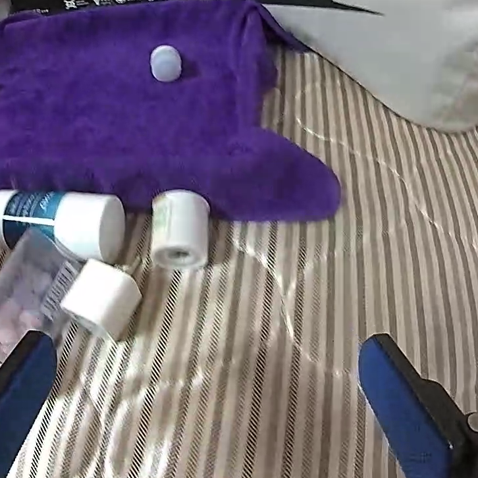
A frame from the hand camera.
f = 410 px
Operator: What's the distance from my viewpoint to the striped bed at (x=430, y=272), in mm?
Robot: 194 mm.
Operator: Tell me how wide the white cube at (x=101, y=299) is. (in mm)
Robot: 33 mm.
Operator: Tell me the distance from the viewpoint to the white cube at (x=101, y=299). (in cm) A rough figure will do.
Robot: 18 cm.
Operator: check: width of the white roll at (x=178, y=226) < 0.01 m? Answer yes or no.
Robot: No.
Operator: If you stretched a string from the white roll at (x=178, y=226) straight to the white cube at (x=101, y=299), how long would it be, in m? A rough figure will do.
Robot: 0.05 m.
